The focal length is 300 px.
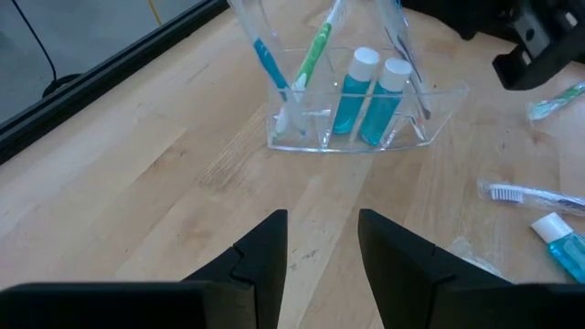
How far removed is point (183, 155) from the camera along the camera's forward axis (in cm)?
29.3

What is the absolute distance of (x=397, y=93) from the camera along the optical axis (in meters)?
0.264

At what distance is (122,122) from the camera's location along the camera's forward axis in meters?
0.310

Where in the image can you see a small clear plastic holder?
(356, 129)

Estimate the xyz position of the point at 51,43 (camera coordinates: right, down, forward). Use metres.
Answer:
(-1.384, -0.708, 1.666)

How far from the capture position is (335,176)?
29.4cm

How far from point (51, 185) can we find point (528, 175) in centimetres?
47.2

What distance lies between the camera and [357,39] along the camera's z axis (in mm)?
442

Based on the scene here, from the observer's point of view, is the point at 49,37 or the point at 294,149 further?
the point at 49,37

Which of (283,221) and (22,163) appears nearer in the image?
(283,221)

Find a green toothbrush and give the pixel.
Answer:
[311, 55]

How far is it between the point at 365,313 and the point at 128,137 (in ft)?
0.902

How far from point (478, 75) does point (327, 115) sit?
270 mm

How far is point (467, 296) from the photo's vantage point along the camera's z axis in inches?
1.93

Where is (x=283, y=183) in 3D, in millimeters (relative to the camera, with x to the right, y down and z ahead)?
(-11, 15, 285)

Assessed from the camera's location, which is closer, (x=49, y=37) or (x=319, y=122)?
(x=319, y=122)

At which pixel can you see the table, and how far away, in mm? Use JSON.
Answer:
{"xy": [322, 246], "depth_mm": 251}

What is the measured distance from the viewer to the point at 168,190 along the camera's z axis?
0.882 ft

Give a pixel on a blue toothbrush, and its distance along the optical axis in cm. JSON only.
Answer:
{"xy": [270, 64], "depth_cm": 22.7}

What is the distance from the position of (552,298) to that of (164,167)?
294 mm

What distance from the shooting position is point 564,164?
0.329 metres
